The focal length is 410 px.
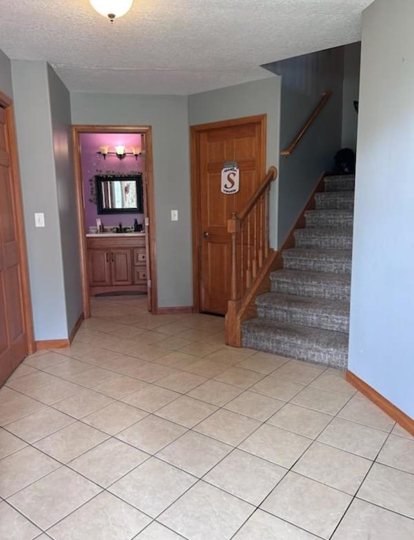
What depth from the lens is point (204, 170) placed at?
4422 millimetres

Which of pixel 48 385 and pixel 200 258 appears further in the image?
pixel 200 258

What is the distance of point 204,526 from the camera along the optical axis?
1570mm

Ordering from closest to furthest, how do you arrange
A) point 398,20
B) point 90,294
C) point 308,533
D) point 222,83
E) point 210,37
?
point 308,533
point 398,20
point 210,37
point 222,83
point 90,294

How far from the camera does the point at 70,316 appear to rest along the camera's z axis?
3723mm

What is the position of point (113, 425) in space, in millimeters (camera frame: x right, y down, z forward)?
(-527, 881, 2293)

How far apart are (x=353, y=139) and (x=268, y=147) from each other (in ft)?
6.27

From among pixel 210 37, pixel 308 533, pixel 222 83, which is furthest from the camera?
pixel 222 83

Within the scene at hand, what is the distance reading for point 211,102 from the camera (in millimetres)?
4184

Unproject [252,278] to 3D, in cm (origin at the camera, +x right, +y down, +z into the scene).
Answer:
(42, 8, 379)

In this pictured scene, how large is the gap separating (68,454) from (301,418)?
1280mm

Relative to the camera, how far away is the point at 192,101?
432 centimetres

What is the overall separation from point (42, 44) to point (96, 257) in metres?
3.13

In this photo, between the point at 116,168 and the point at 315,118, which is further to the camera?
the point at 116,168

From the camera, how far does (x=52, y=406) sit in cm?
253

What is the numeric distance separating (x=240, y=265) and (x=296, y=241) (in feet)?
2.41

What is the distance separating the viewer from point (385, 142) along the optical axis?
7.63ft

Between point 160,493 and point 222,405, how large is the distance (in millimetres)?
829

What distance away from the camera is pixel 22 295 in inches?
130

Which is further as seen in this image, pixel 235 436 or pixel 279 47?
pixel 279 47

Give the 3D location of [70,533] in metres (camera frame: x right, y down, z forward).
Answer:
(-0.52, 1.00, 1.54)

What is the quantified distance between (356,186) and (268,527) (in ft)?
6.71

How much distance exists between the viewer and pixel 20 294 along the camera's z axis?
3.27 meters
